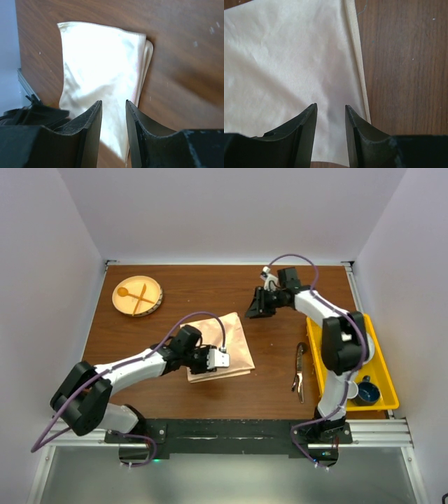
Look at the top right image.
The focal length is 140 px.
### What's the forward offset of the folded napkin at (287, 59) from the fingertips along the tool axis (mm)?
about 78 mm

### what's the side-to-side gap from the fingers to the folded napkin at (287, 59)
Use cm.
left 6.5 cm

